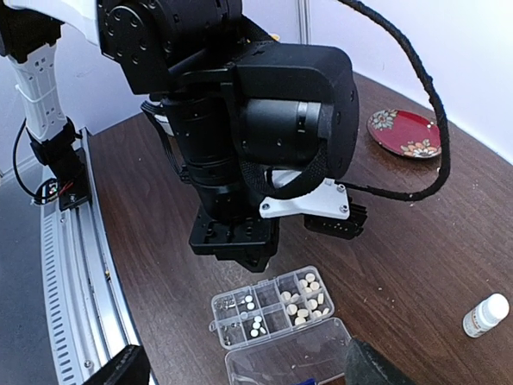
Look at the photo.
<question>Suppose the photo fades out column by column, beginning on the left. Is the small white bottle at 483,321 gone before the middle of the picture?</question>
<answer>No</answer>
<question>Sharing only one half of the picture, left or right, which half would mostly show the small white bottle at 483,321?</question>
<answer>Right</answer>
